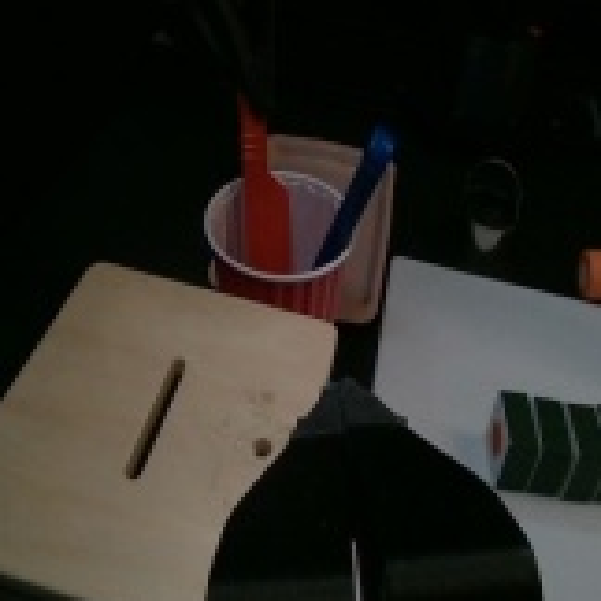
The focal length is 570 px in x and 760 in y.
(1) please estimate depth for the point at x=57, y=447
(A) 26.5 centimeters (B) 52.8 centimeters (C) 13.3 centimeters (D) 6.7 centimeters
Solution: A
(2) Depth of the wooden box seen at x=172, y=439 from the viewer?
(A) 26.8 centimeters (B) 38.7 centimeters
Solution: A
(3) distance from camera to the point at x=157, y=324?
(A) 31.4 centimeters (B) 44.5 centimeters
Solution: A
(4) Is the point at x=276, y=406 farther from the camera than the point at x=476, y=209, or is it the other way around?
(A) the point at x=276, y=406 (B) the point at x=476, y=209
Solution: B
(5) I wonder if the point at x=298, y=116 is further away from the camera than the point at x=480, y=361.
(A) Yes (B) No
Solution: A
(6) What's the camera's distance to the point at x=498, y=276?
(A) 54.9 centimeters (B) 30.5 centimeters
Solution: A
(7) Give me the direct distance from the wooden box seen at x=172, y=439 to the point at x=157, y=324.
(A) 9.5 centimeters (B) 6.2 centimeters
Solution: B
